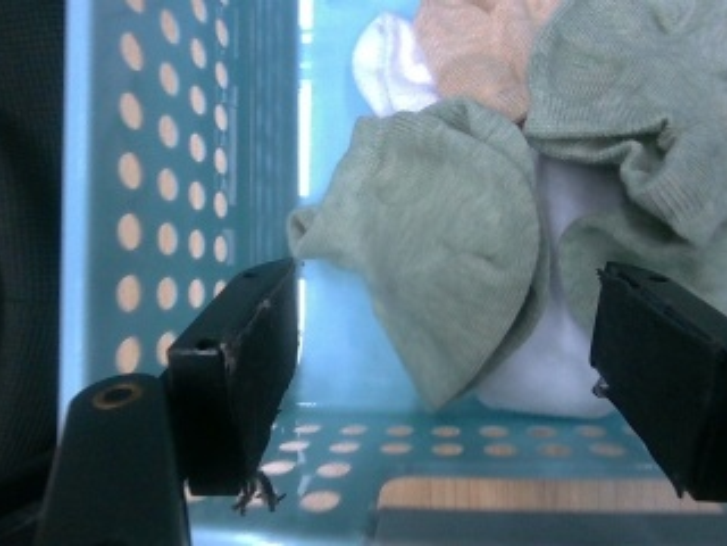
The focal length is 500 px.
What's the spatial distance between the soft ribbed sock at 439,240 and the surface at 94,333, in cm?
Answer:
It's about 8.2 centimeters.
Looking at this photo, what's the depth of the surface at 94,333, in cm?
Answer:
Maybe 11.2 centimeters.
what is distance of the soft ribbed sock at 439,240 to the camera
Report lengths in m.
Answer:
Around 0.124 meters.
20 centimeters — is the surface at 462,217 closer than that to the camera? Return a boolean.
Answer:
True
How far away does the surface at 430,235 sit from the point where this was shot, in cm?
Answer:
Its depth is about 12.6 centimeters.
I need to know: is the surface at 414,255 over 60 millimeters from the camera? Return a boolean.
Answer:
True
